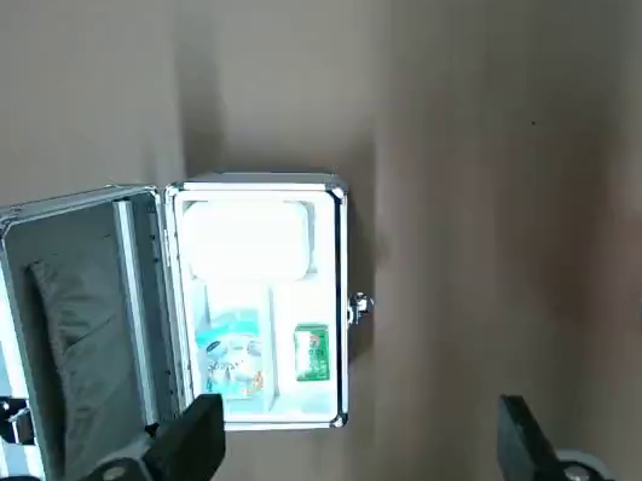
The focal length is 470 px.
| fingertip distance (the silver case at pixel (254, 299)) | 34.4 cm |
